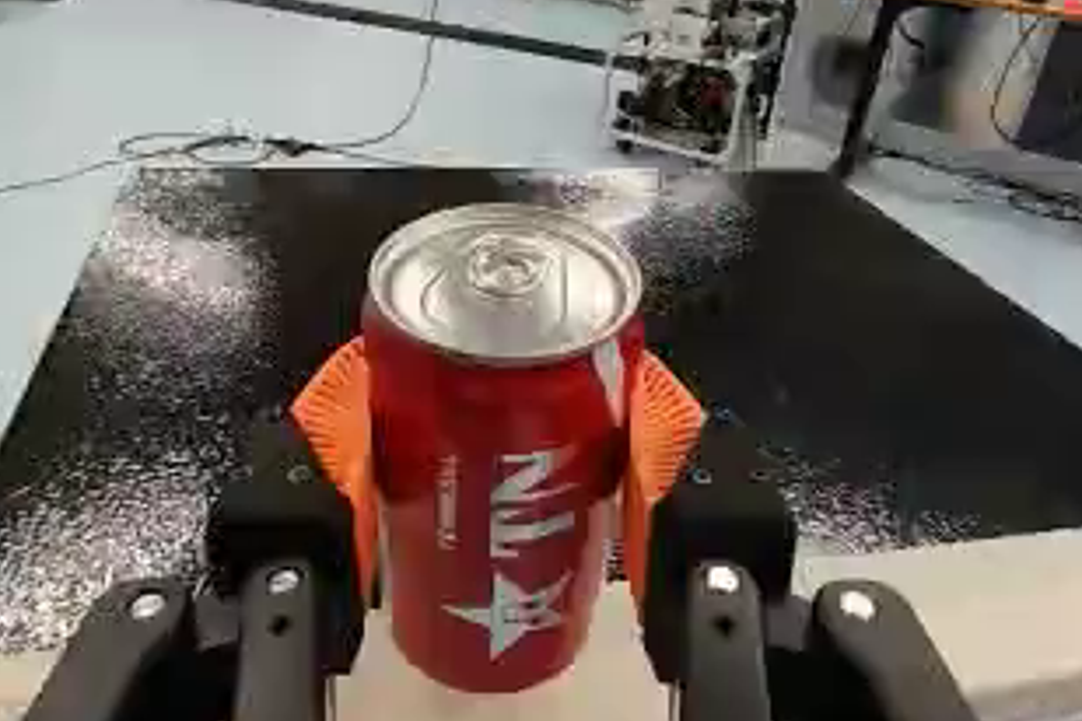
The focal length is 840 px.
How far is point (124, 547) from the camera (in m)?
0.28
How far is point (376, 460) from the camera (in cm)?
17.2
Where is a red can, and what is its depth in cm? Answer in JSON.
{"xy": [502, 306], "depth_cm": 17.6}
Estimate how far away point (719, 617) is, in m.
0.12
